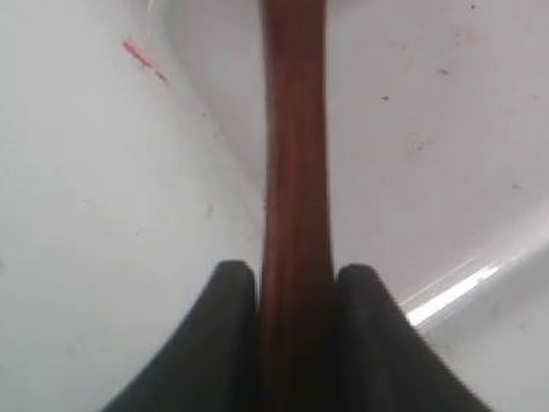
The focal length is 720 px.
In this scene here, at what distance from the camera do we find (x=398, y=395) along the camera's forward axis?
0.08m

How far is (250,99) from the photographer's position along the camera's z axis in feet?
0.99

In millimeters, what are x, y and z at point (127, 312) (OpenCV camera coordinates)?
(-62, 45, 312)

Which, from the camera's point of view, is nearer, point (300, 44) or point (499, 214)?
point (300, 44)

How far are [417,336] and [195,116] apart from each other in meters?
0.22

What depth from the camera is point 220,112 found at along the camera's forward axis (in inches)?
11.80

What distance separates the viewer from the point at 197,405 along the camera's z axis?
0.08 metres

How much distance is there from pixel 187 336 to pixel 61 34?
0.22 meters

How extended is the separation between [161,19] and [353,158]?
10.1 cm

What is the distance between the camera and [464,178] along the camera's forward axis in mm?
330

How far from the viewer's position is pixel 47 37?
280 millimetres

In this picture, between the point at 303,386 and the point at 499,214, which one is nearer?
the point at 303,386

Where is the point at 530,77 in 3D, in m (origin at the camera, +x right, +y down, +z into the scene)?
(0.117, -0.059, 0.325)

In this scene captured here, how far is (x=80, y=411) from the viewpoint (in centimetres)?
31.8

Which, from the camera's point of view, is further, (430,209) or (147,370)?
(430,209)

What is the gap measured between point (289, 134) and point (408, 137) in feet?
0.74

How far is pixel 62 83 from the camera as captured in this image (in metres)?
0.28
